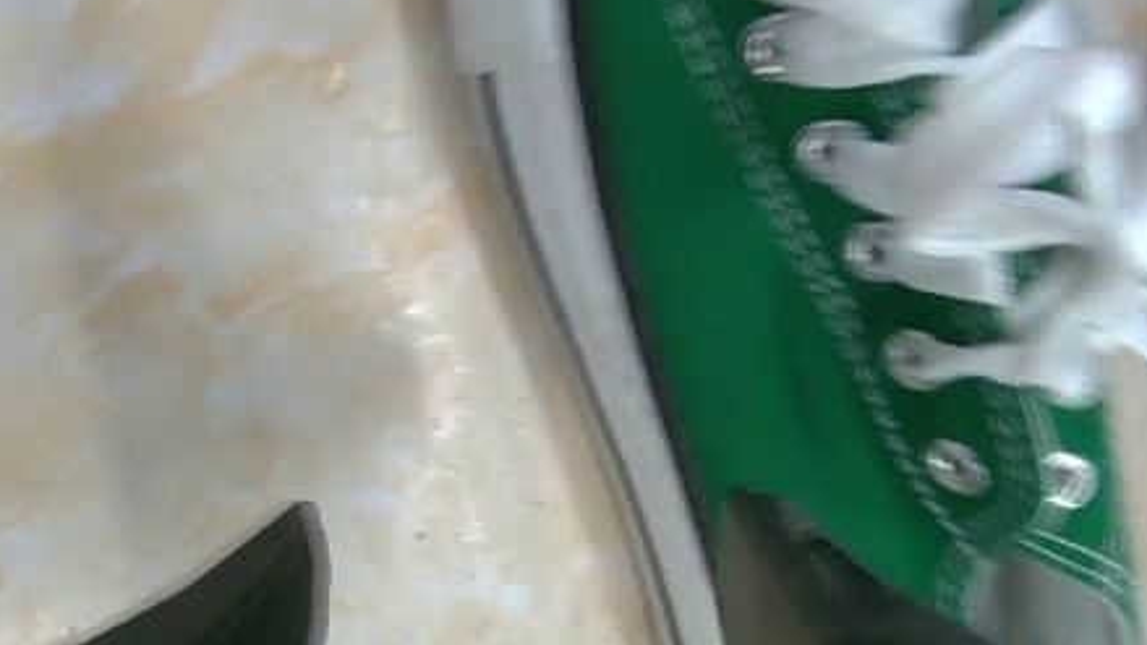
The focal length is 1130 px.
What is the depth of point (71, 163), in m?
0.152
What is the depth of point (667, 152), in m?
0.163
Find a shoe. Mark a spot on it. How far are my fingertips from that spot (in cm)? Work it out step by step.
Where the fingertips would meet: pixel (536, 523), depth ≈ 14.9 cm
Shoe: pixel (860, 207), depth ≈ 16.5 cm
Forward = object depth - fingertip depth = 16.5 - 14.9 = 1.6 cm
Right of the fingertips ≈ 4.8 cm
Down from the fingertips ≈ -4.4 cm
Straight-line distance = √(forward² + right² + down²) = √(1.6² + 4.8² + (-4.4)²) = 6.7 cm
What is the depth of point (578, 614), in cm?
20.9
